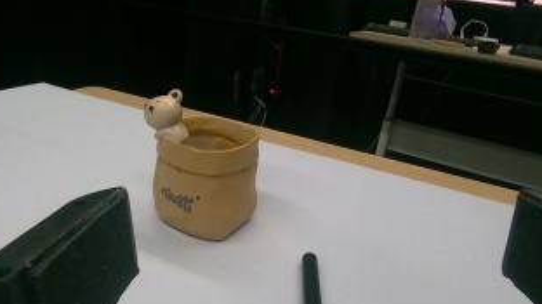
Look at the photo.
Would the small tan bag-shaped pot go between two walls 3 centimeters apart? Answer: no
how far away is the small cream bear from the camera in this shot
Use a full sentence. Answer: The camera depth at the small cream bear is 26.5 centimeters.
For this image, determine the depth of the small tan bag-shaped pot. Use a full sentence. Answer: The small tan bag-shaped pot is at a depth of 27.3 centimeters.
